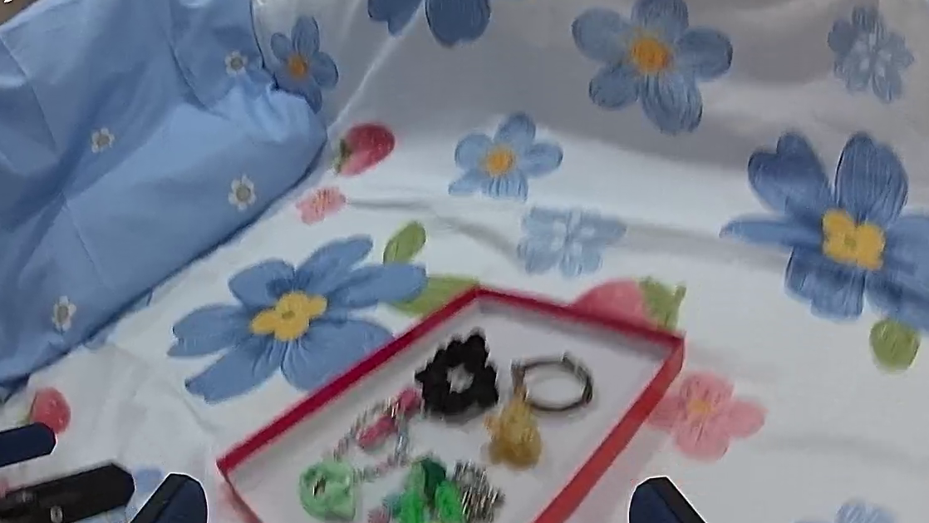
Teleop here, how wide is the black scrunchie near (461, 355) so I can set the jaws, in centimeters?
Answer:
5.6 centimeters
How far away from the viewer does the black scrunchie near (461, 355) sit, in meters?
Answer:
0.401 meters
